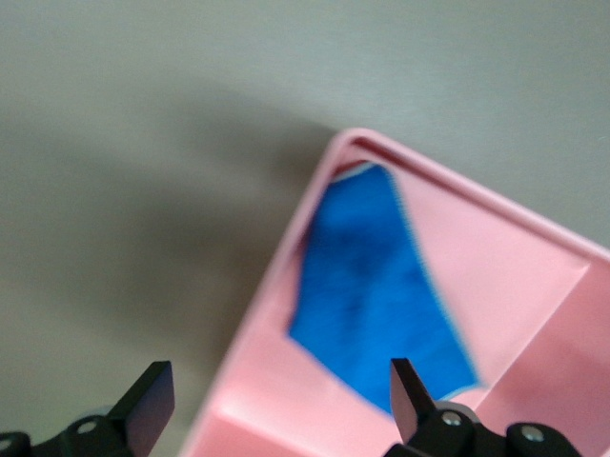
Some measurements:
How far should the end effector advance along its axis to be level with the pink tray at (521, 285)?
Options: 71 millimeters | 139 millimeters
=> 139 millimeters
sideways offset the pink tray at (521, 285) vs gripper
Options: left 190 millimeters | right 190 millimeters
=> right 190 millimeters
